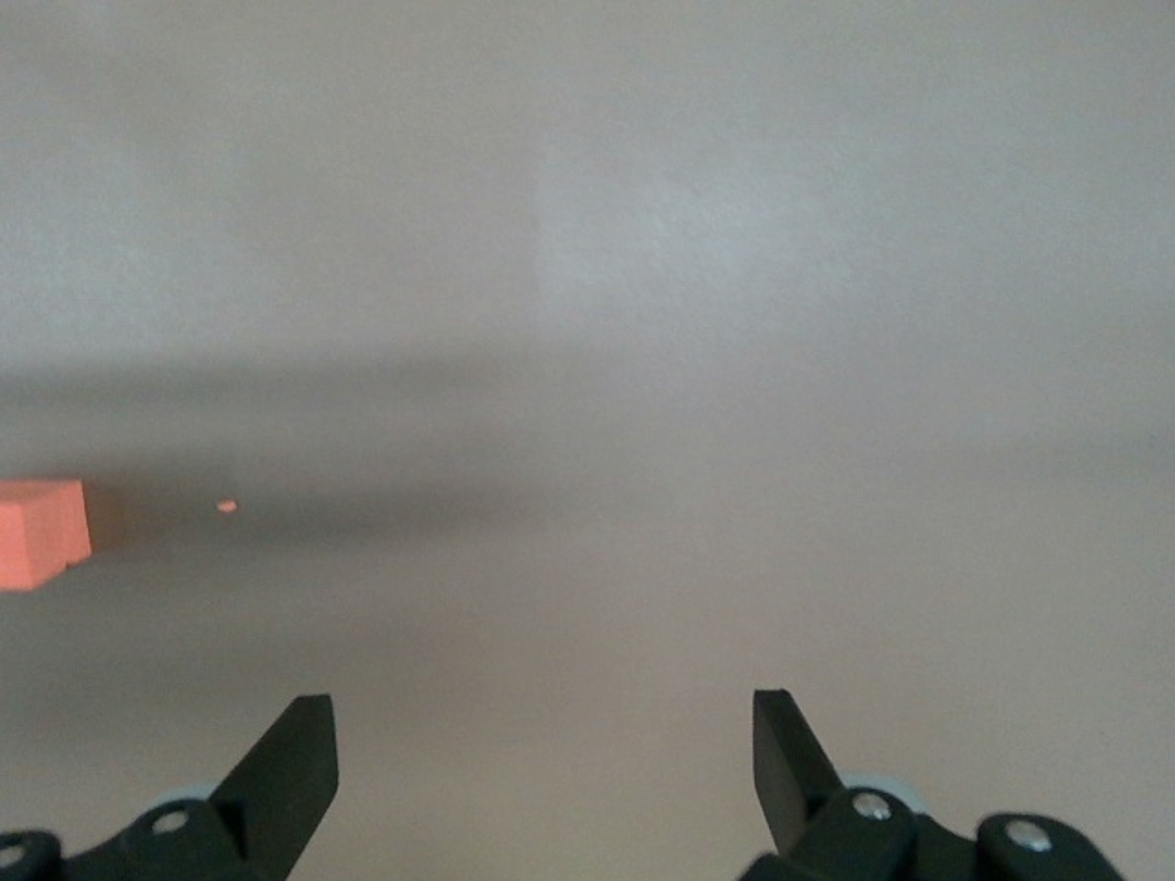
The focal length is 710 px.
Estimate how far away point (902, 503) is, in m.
0.551
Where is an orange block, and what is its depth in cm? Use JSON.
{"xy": [43, 531], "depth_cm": 48.6}
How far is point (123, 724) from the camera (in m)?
0.568
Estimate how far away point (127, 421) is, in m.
0.516
